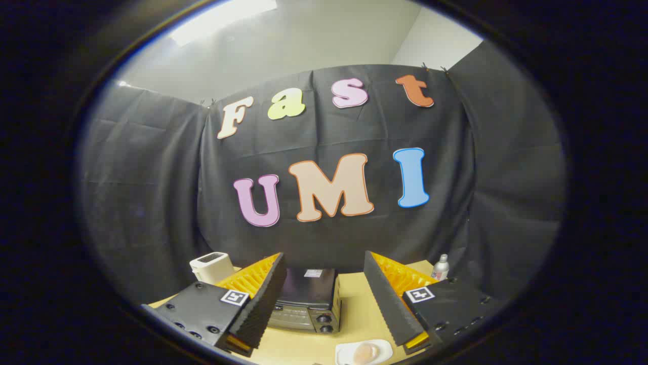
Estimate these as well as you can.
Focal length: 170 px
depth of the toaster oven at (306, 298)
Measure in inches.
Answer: Around 12.0 in.
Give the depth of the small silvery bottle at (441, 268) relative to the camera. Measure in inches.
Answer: The small silvery bottle at (441, 268) sits about 15.0 in away.
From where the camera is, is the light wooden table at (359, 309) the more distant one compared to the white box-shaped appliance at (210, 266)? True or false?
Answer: false
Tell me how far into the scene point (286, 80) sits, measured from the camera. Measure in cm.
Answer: Around 79.4 cm.
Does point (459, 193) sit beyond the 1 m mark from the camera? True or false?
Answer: false
